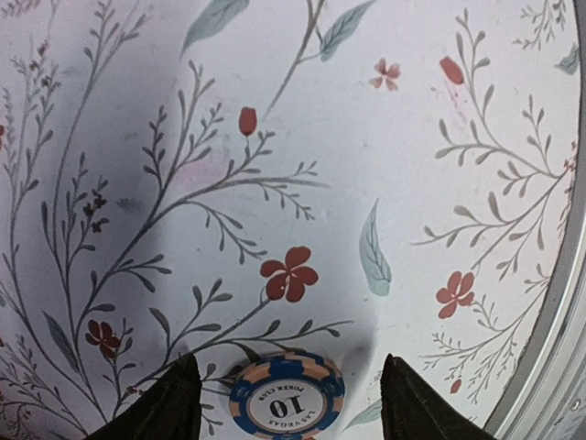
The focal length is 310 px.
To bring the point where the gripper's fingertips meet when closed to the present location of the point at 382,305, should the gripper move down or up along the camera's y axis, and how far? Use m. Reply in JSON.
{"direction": "up", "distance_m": 0.021}

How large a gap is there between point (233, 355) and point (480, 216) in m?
0.100

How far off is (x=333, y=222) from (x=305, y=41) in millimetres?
56

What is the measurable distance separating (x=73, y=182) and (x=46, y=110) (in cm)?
2.8

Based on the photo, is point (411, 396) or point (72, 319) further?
point (72, 319)

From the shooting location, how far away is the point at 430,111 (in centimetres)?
9.0

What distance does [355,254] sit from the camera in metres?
0.096

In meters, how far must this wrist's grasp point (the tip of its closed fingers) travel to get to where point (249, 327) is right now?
0.021

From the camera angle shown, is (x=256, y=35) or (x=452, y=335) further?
(x=452, y=335)

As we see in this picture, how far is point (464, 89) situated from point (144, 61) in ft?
0.345

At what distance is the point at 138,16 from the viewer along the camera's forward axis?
3.05 inches

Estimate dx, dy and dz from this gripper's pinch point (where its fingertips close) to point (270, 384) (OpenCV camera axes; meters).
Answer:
(-0.007, 0.004, -0.001)

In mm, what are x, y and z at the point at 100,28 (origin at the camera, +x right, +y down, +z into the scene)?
(-62, -61, 77)

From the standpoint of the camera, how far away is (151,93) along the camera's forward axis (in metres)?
0.083

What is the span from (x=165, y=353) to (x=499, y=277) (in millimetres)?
130

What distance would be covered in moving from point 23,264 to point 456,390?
0.617 ft

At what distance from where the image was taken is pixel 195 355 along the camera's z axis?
0.098 meters

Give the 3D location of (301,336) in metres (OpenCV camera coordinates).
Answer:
(0.004, 0.041, 0.100)

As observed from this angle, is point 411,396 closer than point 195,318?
Yes

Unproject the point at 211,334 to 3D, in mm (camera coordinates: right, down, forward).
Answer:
(-27, 40, 97)

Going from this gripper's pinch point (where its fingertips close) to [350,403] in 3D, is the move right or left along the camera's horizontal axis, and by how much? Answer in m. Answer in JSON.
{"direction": "right", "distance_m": 0.024}

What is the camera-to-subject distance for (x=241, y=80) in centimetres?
8.5

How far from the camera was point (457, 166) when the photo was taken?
94mm

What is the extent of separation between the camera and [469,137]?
9.3 cm

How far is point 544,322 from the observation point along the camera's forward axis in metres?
0.111
